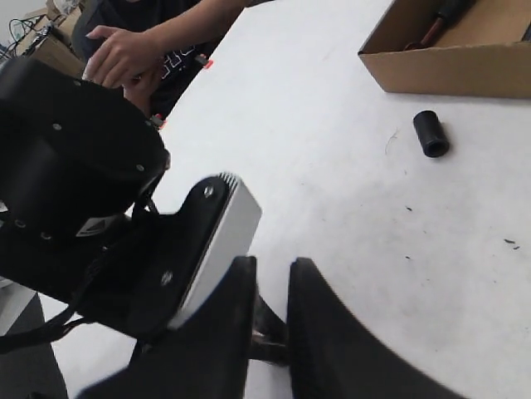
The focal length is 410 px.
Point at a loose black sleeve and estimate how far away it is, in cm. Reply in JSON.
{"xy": [431, 133], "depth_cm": 29.7}
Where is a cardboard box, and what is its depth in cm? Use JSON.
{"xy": [448, 71], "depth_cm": 30.2}
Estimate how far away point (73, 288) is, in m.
0.189
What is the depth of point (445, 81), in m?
0.312
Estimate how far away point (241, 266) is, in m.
0.116
